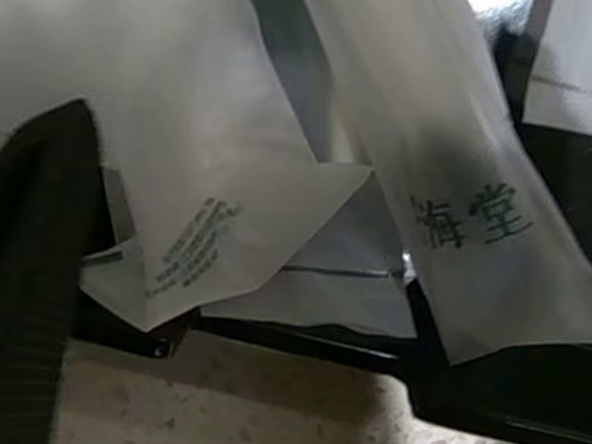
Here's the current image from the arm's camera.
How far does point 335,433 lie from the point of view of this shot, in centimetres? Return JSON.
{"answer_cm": 22.0}
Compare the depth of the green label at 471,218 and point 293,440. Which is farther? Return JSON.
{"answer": "point 293,440"}
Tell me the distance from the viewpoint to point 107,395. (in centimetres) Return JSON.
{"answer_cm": 22.1}
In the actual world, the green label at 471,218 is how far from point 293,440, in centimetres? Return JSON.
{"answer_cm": 8.8}
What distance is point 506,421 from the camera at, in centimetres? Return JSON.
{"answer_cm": 16.3}
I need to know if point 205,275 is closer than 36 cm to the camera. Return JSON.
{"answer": true}
